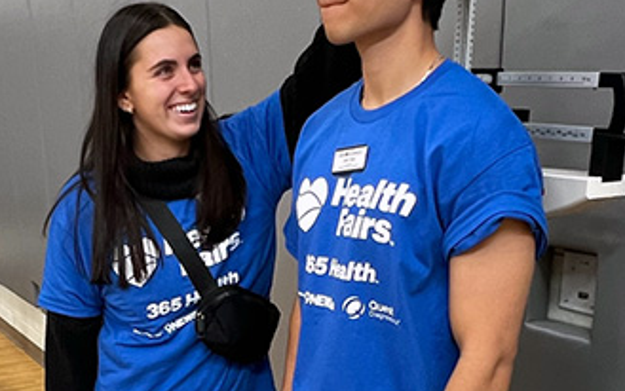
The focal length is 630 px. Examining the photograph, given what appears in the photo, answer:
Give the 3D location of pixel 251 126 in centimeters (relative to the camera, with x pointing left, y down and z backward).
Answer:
(13, -15, -132)

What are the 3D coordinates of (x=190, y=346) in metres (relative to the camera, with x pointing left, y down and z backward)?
(0.23, 0.29, -1.21)

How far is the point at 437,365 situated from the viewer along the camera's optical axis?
2.78 feet

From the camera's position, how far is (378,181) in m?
0.84

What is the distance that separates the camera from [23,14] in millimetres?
3159

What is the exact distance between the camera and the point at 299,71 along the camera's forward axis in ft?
4.09

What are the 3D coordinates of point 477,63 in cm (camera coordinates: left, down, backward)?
(-34, -27, -132)

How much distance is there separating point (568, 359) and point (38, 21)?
2.82m

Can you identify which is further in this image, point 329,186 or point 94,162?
point 94,162

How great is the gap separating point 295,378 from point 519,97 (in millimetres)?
693

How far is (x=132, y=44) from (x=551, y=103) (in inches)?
31.0

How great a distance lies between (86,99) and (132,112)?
164cm

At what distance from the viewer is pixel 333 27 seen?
879mm

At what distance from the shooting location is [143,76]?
1.14 metres

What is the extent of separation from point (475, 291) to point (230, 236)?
1.87ft

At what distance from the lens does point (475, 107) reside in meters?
0.80

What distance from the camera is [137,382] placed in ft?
3.97

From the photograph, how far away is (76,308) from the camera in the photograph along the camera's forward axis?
1189 millimetres

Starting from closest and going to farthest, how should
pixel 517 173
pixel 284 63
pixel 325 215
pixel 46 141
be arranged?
1. pixel 517 173
2. pixel 325 215
3. pixel 284 63
4. pixel 46 141

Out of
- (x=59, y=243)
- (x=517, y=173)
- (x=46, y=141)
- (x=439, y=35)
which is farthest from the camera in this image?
(x=46, y=141)

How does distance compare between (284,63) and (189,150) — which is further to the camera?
(284,63)

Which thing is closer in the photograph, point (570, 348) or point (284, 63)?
point (570, 348)

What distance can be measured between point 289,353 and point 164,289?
0.86ft
